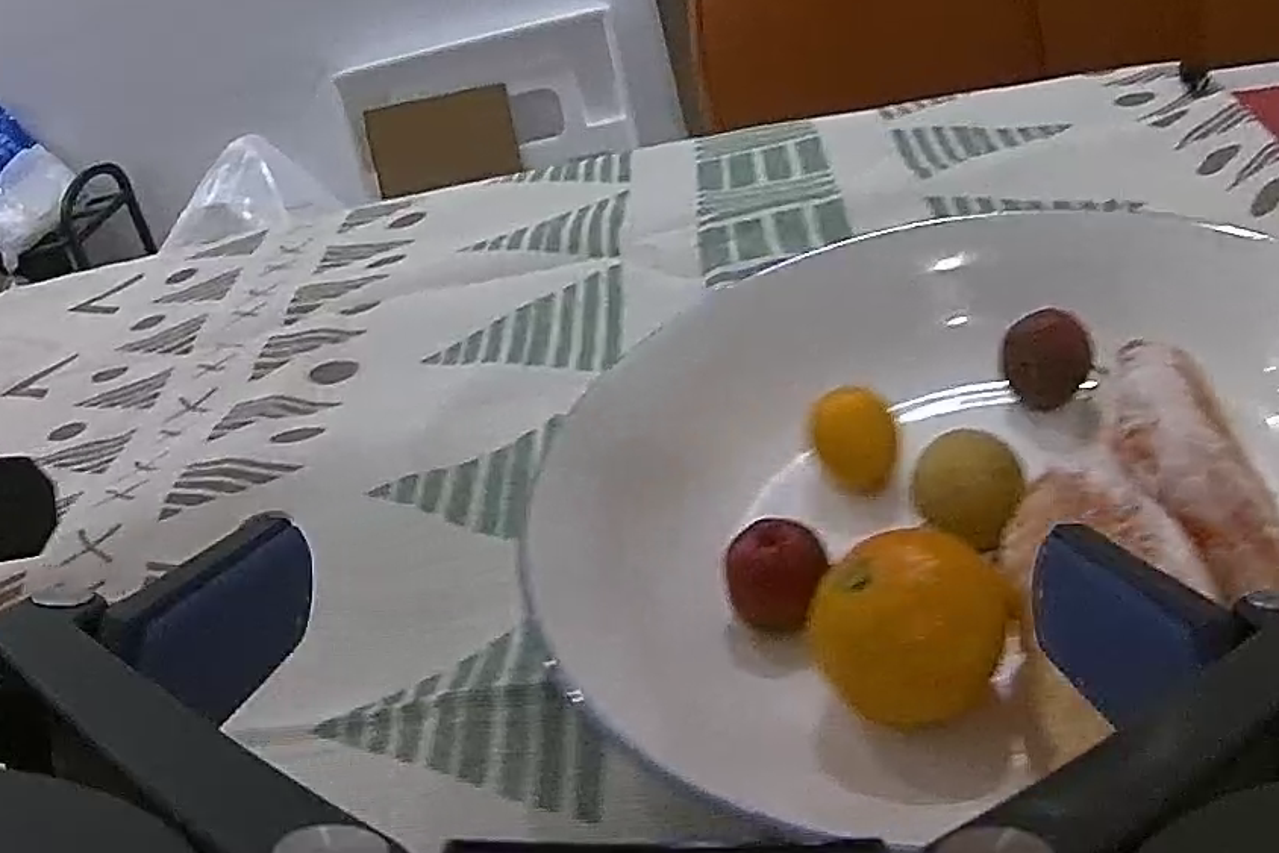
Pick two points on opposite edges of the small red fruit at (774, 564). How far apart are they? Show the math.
Actual span ≈ 2.5 cm
Edges: (749, 627), (792, 520)
Apparent span = √((792 − 749)² + (627 − 520)²) = 115 px
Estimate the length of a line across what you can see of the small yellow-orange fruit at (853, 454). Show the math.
Actual span ≈ 2.7 cm
Edges: (853, 387), (853, 494)
Apparent span = 494 − 387 = 107 px
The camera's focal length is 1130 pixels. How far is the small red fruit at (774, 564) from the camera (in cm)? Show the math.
Distance = focal length × actual span / apparent span = 1130 × 2.5 / 115 = 24.6 cm
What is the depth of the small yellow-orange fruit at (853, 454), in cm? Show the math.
Distance = focal length × actual span / apparent span = 1130 × 2.7 / 107 = 28.5 cm
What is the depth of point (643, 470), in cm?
26.9
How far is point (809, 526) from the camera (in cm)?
26.6
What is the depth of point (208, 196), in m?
1.679
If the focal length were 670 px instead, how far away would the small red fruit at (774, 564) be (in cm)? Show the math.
Distance = focal length × actual span / apparent span = 670 × 2.5 / 115 = 14.6 cm
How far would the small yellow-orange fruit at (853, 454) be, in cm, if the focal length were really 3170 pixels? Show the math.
Distance = focal length × actual span / apparent span = 3170 × 2.7 / 107 = 80.0 cm
